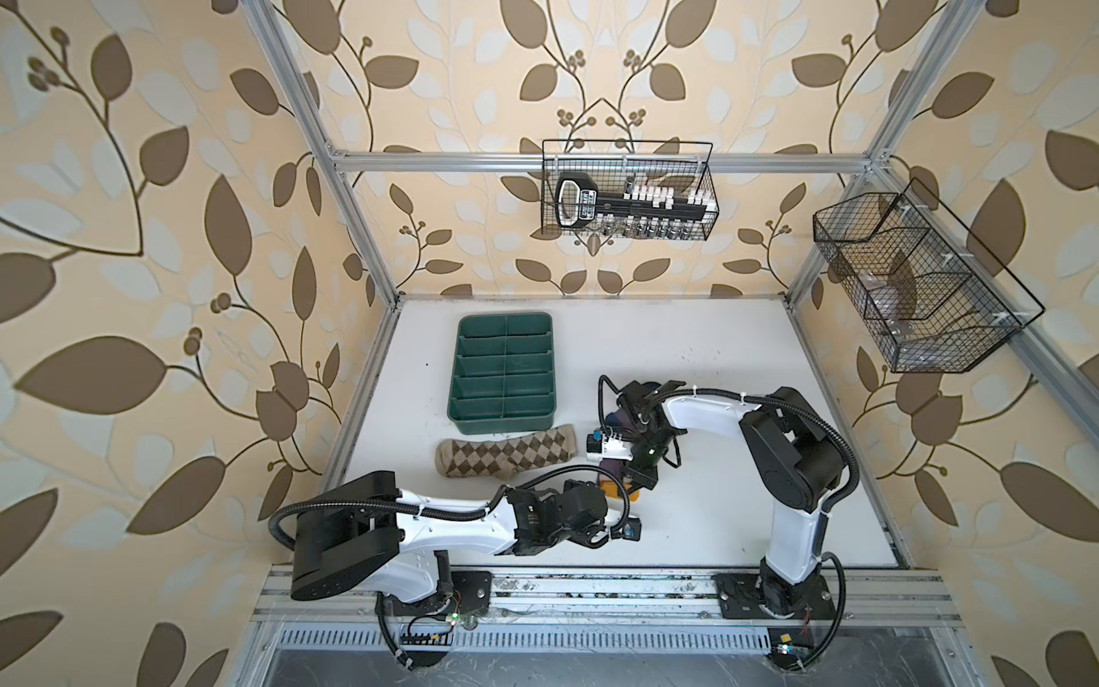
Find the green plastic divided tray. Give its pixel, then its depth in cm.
(502, 379), 97.0 cm
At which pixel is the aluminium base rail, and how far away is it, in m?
(469, 611), 0.732 m
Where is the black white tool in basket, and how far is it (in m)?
(579, 203), 0.851 m
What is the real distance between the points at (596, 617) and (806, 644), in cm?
35.3
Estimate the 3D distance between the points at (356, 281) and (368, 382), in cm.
26.4
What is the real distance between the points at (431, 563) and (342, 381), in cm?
56.3
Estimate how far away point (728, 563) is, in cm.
78.4
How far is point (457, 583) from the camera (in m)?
0.758
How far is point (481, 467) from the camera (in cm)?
90.1
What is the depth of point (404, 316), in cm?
120.6
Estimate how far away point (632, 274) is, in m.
1.207
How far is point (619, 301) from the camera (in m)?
1.226
